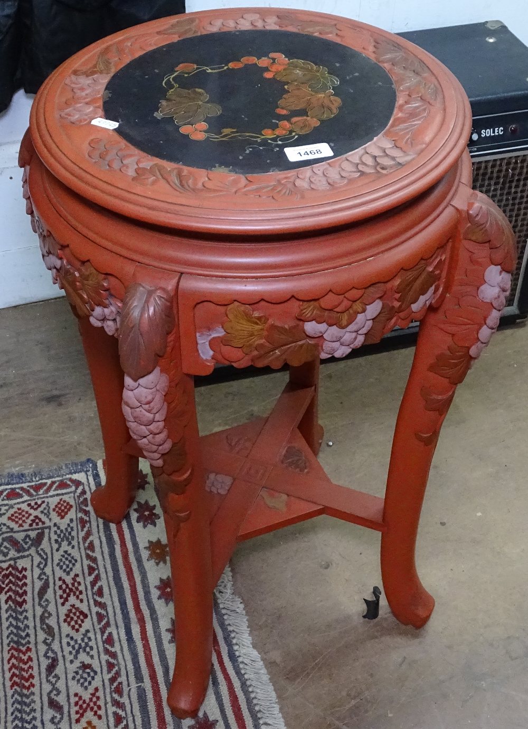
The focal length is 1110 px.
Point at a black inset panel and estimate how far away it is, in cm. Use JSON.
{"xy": [248, 101], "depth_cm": 118.8}
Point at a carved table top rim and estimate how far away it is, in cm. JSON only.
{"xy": [252, 208], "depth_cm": 102.4}
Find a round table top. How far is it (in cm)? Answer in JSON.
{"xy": [250, 121], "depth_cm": 114.9}
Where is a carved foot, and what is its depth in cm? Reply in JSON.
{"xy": [187, 696], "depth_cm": 138.0}
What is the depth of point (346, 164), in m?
1.083
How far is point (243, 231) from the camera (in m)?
1.011
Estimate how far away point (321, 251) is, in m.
1.044
